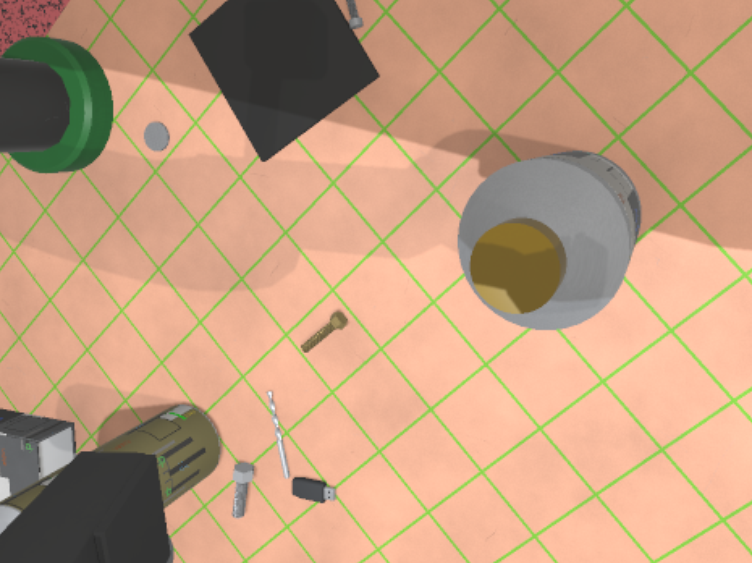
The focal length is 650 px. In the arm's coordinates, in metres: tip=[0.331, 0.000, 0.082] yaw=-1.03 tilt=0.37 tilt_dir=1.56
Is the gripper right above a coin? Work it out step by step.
Coin: pixel (156, 136)
Where the gripper would land: (599, 284)
Gap right in the image ≈ -0.297 m
Gap up in the image ≈ 0.046 m
Image right, in the arm's axes = (cos(yaw), sin(yaw)) = (cos(-1.03), sin(-1.03)) = (0.515, -0.857)
Image up, in the arm's axes = (-sin(yaw), cos(yaw)) = (0.857, 0.515)
Move = gap right * image right + gap up * image up = -0.297 * (0.515, -0.857) + 0.046 * (0.857, 0.515) = (-0.114, 0.278) m
Target = tip + move = (0.331, 0.000) + (-0.114, 0.278) = (0.217, 0.278) m
Length of the move = sqrt((-0.114)^2 + 0.278^2) = 0.300 m
Lined up (within 0.02 m)? 0.300 >= 0.02, so no
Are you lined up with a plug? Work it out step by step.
Plug: pixel (312, 489)
Where the gripper would land: (599, 284)
Gap right in the image ≈ -0.182 m
Gap up in the image ≈ -0.174 m
Image right, in the arm's axes = (cos(yaw), sin(yaw)) = (cos(-1.03), sin(-1.03)) = (0.515, -0.857)
Image up, in the arm's axes = (-sin(yaw), cos(yaw)) = (0.857, 0.515)
Move = gap right * image right + gap up * image up = -0.182 * (0.515, -0.857) + (-0.174) * (0.857, 0.515) = (-0.243, 0.066) m
Target = tip + move = (0.331, 0.000) + (-0.243, 0.066) = (0.088, 0.066) m
Length of the move = sqrt((-0.243)^2 + 0.066^2) = 0.252 m
Lined up (within 0.02 m)? 0.252 >= 0.02, so no
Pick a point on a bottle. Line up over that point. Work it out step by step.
Bottle: pixel (550, 238)
Where the gripper would land: (599, 284)
Gap right in the image ≈ -0.013 m
Gap up in the image ≈ 0.021 m
Image right, in the arm's axes = (cos(yaw), sin(yaw)) = (cos(-1.03), sin(-1.03)) = (0.515, -0.857)
Image up, in the arm's axes = (-sin(yaw), cos(yaw)) = (0.857, 0.515)
Move = gap right * image right + gap up * image up = -0.013 * (0.515, -0.857) + 0.021 * (0.857, 0.515) = (0.011, 0.022) m
Target = tip + move = (0.331, 0.000) + (0.011, 0.022) = (0.342, 0.022) m
Length of the move = sqrt(0.011^2 + 0.022^2) = 0.025 m
Already lined up (within 0.02 m)? 0.025 >= 0.02, so no
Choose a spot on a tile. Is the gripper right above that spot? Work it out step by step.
Tile: pixel (283, 52)
Where the gripper would land: (599, 284)
Gap right in the image ≈ -0.198 m
Gap up in the image ≈ 0.097 m
Image right, in the arm's axes = (cos(yaw), sin(yaw)) = (cos(-1.03), sin(-1.03)) = (0.515, -0.857)
Image up, in the arm's axes = (-sin(yaw), cos(yaw)) = (0.857, 0.515)
Move = gap right * image right + gap up * image up = -0.198 * (0.515, -0.857) + 0.097 * (0.857, 0.515) = (-0.019, 0.220) m
Target = tip + move = (0.331, 0.000) + (-0.019, 0.220) = (0.312, 0.220) m
Length of the move = sqrt((-0.019)^2 + 0.220^2) = 0.221 m
Lined up (within 0.02 m)? 0.221 >= 0.02, so no
